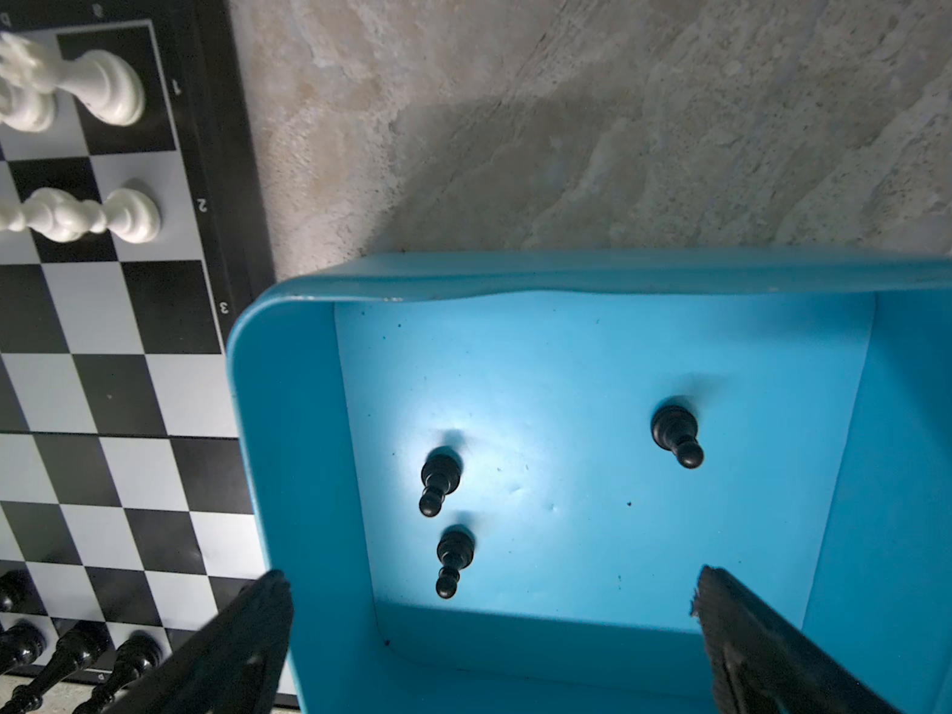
<question>In this gripper-camera shot, is the black pawn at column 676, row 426 positioned more than 15 centimetres from the fingertips, measured point to point? Yes or no?</question>
<answer>No.</answer>
<question>quick depth q: does the small black plastic chessman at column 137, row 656 need to go farther from the cam or closer to the cam to get to the small white plastic chessmen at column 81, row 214?</question>
<answer>Closer.</answer>
<question>Keeping the camera still, which direction would the small white plastic chessmen have to move to be centred left-to-right in the image? Answer left or right.</question>
<answer>Right.</answer>
